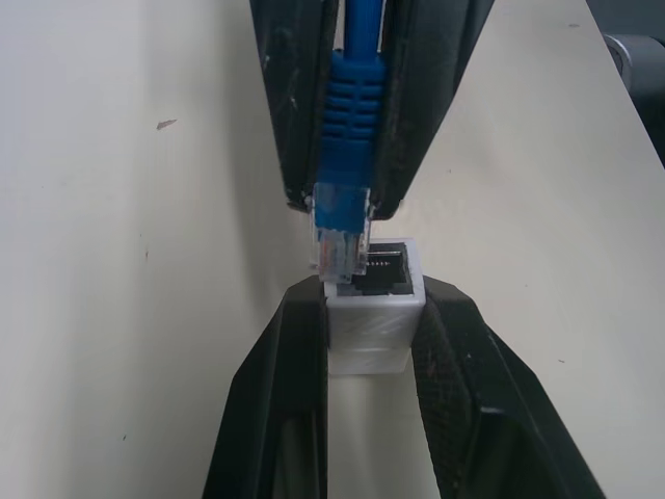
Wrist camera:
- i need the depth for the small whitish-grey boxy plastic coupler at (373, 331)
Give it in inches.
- 3.4 in
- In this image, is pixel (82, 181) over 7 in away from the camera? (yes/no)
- no
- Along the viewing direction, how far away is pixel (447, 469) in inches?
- 2.7 in
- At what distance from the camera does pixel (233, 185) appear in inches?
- 5.5 in
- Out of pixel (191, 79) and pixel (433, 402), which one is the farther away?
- pixel (191, 79)
